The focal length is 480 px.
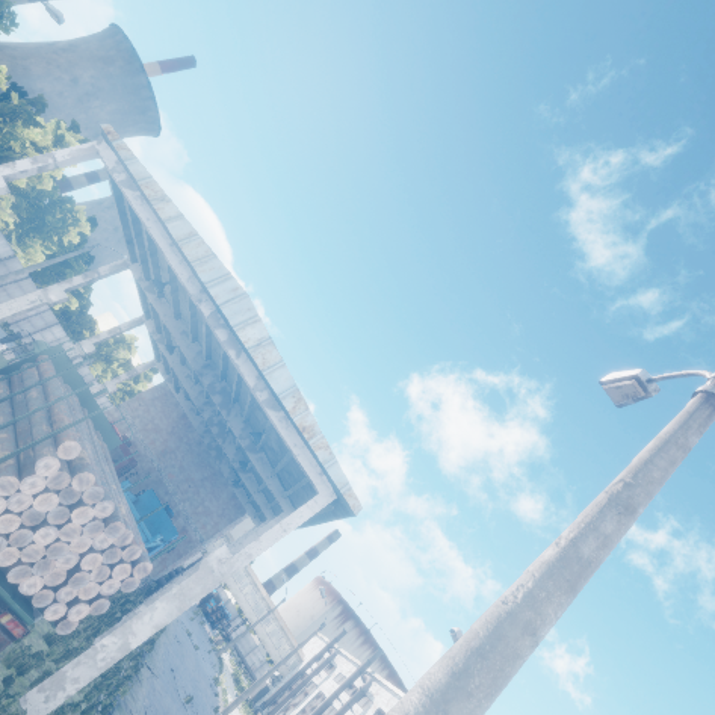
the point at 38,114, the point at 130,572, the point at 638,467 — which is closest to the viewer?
the point at 638,467

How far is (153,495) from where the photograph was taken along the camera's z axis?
87.8ft

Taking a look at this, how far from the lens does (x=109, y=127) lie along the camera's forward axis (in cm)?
1560

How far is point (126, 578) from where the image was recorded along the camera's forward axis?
30.1ft

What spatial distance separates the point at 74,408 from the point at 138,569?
13.8 ft

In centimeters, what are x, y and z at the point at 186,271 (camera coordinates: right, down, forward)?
(-521, -266, 1504)

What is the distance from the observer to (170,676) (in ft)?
85.9

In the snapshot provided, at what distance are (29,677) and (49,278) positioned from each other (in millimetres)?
43355

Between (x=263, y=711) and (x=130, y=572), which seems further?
(x=263, y=711)

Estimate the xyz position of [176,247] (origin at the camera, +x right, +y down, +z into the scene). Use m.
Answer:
(-5.59, -3.44, 15.20)

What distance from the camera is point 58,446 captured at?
8.07 m

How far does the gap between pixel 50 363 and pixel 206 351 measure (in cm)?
849

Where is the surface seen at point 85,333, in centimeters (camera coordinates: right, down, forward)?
(-3241, -298, 5945)

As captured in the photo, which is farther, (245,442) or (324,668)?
(324,668)

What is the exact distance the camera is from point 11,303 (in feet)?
65.8

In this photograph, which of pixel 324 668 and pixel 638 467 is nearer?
pixel 638 467

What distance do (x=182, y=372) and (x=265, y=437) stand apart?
10.7 metres

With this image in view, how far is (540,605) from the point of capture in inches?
121

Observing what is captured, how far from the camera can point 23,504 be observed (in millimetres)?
7935

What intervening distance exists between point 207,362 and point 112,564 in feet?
42.6

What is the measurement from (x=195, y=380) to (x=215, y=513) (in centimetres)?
1068

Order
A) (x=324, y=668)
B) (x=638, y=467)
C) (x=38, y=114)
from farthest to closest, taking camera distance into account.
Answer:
(x=324, y=668), (x=38, y=114), (x=638, y=467)

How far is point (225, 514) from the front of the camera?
106 ft
